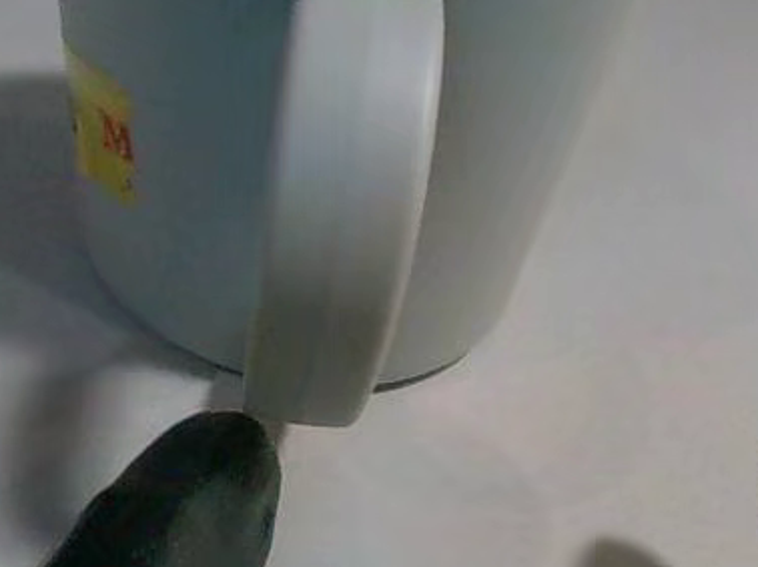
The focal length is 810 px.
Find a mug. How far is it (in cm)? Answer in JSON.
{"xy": [331, 113], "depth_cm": 6.6}
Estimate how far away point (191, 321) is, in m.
0.123
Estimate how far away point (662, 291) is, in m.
0.181
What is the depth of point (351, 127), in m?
0.067
